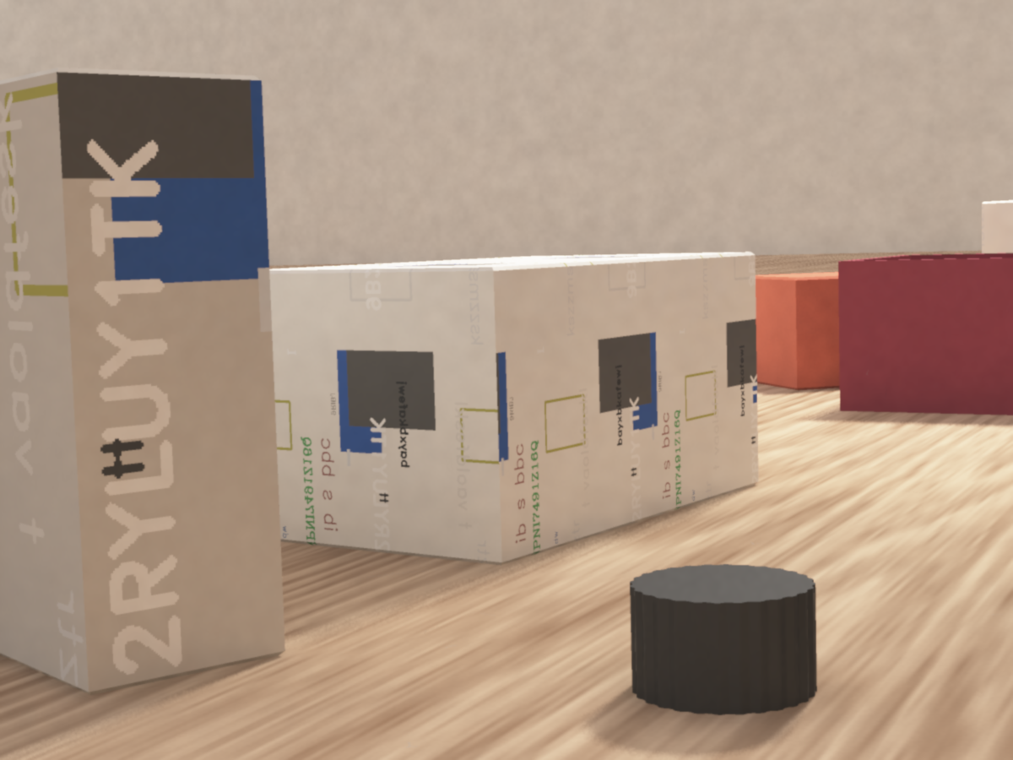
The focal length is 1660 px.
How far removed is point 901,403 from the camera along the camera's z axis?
61.7 centimetres

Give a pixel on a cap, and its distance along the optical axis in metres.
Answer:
(723,638), 0.239 metres

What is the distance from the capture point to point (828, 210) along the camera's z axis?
4.062 meters

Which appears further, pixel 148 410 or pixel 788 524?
pixel 788 524

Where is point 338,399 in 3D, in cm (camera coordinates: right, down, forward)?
(-3.8, 0.4, 37.4)

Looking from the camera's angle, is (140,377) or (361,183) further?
(361,183)

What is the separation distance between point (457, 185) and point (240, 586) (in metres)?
4.261

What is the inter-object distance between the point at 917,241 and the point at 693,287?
3.688m

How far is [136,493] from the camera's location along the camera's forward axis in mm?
263

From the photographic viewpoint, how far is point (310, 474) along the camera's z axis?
38.1 centimetres

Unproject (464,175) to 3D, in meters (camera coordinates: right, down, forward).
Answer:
(-0.113, -0.552, 4.487)

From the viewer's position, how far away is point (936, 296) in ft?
1.991

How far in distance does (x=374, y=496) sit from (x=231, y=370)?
0.103 m

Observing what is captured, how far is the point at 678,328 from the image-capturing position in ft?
1.359

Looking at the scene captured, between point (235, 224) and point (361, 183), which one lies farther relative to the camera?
point (361, 183)

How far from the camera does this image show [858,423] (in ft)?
1.927

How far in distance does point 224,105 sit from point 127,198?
0.023m

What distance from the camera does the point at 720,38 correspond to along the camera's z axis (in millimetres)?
4141
